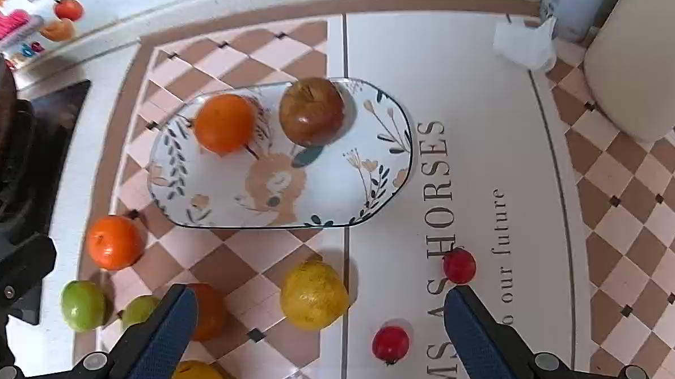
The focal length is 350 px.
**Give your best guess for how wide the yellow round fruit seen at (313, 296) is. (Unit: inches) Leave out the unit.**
2.1

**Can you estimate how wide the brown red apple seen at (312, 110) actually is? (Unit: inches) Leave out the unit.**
2.3

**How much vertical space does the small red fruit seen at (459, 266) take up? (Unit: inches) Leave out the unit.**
0.9

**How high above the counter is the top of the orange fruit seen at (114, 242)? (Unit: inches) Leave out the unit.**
1.9

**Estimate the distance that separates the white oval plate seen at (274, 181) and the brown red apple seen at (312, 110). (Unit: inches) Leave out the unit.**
3.4

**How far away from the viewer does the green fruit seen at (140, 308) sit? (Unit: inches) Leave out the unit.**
11.5

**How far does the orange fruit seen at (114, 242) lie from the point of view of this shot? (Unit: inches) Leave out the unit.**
12.7

